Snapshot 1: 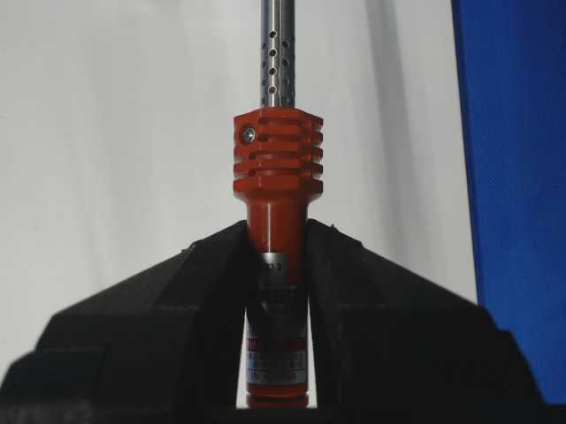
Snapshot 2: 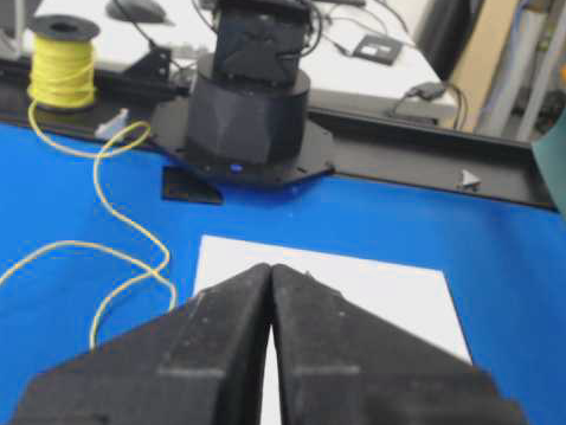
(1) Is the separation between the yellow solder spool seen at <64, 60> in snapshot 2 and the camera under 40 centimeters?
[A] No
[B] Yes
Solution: A
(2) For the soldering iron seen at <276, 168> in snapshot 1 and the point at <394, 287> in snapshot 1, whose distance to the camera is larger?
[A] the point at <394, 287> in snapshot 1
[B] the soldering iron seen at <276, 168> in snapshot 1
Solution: B
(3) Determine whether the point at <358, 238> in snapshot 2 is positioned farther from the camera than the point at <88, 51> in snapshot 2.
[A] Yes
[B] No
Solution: B
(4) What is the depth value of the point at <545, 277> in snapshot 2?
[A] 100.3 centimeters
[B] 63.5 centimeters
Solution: B
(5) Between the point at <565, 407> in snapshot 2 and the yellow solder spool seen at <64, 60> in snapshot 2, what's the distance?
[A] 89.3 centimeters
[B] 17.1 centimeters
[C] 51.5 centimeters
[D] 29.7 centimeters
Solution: C
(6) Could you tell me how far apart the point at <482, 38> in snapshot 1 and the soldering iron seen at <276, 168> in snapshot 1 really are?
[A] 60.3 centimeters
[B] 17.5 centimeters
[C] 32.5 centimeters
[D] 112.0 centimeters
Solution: B
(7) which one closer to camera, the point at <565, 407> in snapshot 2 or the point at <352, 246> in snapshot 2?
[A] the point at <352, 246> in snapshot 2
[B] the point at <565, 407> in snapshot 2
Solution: B
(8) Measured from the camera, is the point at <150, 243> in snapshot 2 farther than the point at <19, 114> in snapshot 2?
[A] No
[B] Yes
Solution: A
